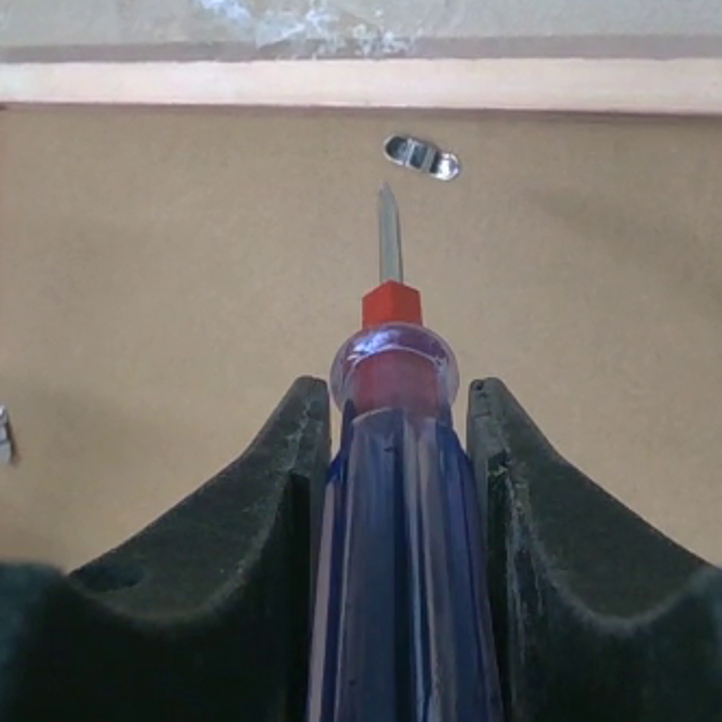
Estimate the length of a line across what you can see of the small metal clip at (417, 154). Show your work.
True span ≈ 2.4 cm
Opposite edges: (387, 143), (458, 170)
Span in pixels = √((458 - 387)² + (170 - 143)²) = 76 px
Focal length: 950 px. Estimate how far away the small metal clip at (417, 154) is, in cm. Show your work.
Distance = focal length · true span / span in pixels = 950 · 2.4 / 76 = 30.0 cm
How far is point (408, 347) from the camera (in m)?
0.15
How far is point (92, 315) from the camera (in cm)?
33.8
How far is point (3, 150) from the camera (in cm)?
35.5
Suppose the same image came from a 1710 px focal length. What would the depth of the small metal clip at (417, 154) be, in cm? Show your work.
Distance = focal length · true span / span in pixels = 1710 · 2.4 / 76 = 54.0 cm
